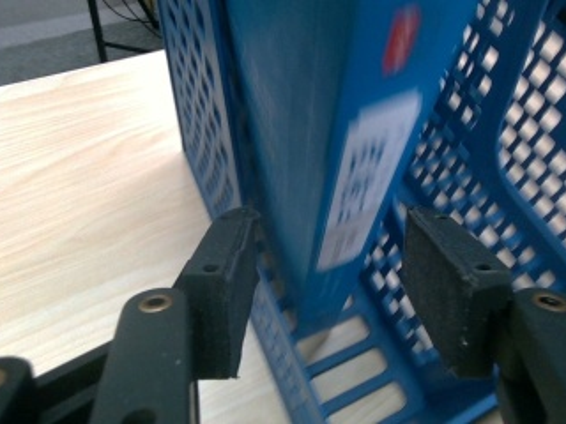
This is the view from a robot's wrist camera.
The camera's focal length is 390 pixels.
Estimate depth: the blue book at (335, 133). 8.1 centimetres
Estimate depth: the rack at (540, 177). 29.6 centimetres
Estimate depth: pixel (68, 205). 29.1 centimetres
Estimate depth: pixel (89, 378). 6.6 centimetres
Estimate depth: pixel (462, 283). 7.0 centimetres
